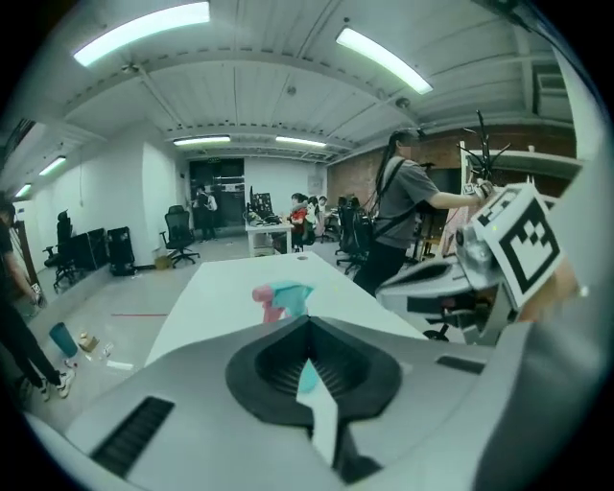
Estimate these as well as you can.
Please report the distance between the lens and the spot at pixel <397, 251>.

About 89.0 cm.

